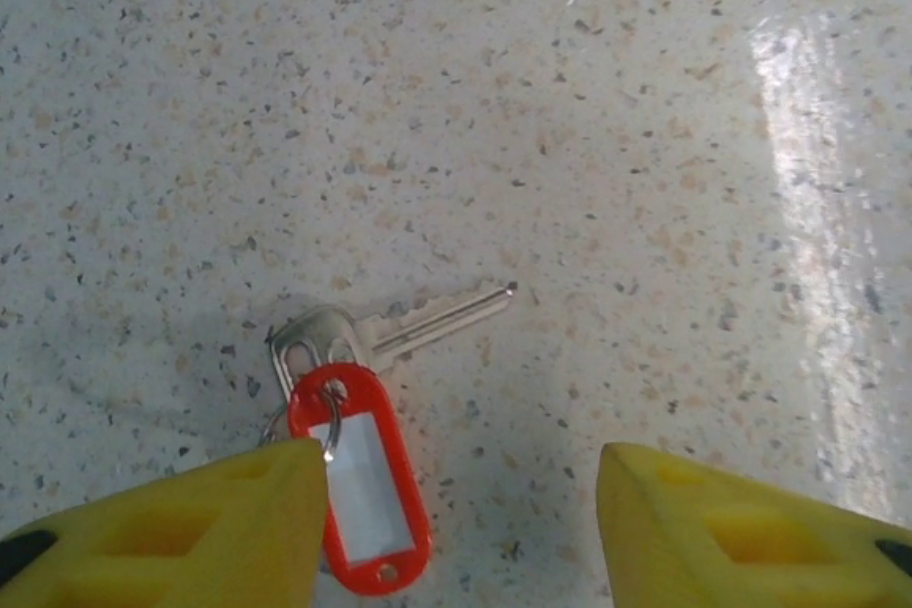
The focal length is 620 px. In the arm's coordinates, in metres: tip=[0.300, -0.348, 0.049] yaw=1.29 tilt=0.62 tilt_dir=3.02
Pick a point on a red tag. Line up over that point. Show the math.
Red tag: at (379, 526)
Spot straight below the gripper: (480, 437)
Error right in the picture: about -0.022 m
Error up in the picture: about -0.019 m
Picture right, in the arm's axes = (cos(yaw), sin(yaw)) = (cos(1.29), sin(1.29)) = (0.277, 0.961)
Picture up, in the arm's axes = (-sin(yaw), cos(yaw)) = (-0.961, 0.277)
Move = error right * picture right + error up * picture up = -0.022 * (0.277, 0.961) + (-0.019) * (-0.961, 0.277) = (0.012, -0.026) m
New position = tip + move = (0.300, -0.348) + (0.012, -0.026) = (0.312, -0.374) m
Distance to move = sqrt(0.012^2 + (-0.026)^2) = 0.029 m
Lined up before the move (within 0.02 m)? 0.029 >= 0.02, so no
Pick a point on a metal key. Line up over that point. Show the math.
Metal key: at (330, 337)
Spot straight below the gripper: (480, 437)
Error right in the picture: about -0.033 m
Error up in the picture: about 0.021 m
Picture right, in the arm's axes = (cos(yaw), sin(yaw)) = (cos(1.29), sin(1.29)) = (0.277, 0.961)
Picture up, in the arm's axes = (-sin(yaw), cos(yaw)) = (-0.961, 0.277)
Move = error right * picture right + error up * picture up = -0.033 * (0.277, 0.961) + 0.021 * (-0.961, 0.277) = (-0.029, -0.026) m
New position = tip + move = (0.300, -0.348) + (-0.029, -0.026) = (0.271, -0.374) m
Distance to move = sqrt((-0.029)^2 + (-0.026)^2) = 0.039 m
Lined up before the move (within 0.02 m)? 0.039 >= 0.02, so no
